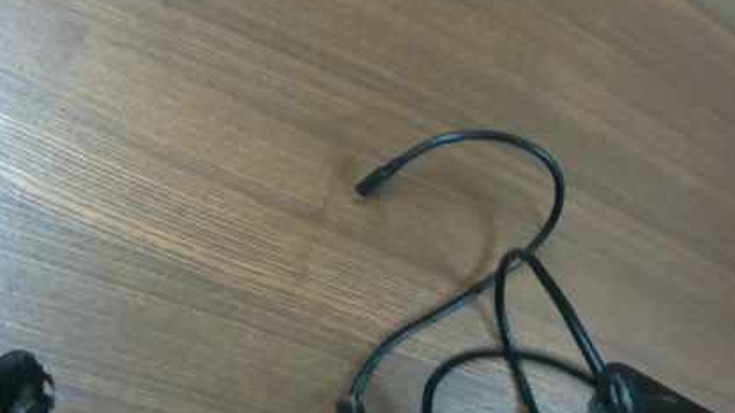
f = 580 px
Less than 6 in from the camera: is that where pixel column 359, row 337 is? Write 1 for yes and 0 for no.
0
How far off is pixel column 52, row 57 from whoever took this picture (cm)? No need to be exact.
29 cm
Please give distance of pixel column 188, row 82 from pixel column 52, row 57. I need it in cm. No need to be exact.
7 cm
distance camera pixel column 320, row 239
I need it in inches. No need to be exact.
13 in
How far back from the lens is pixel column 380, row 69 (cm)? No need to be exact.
37 cm
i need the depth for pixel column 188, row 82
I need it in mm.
318 mm
